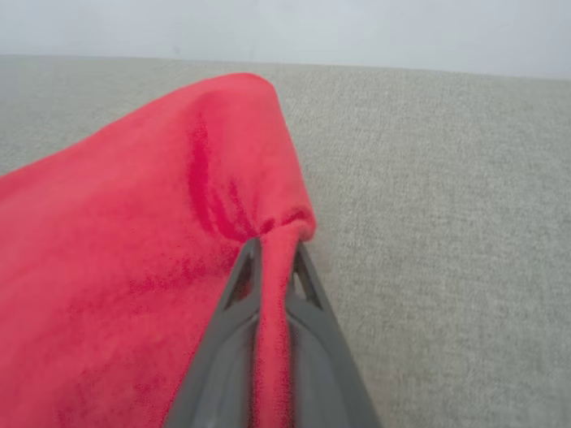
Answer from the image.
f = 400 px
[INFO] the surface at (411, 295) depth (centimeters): 15.4
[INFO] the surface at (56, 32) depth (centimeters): 52.5
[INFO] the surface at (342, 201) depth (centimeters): 18.9
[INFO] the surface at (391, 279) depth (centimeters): 15.8
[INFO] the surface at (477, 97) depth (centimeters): 25.8
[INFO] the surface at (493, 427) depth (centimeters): 12.2
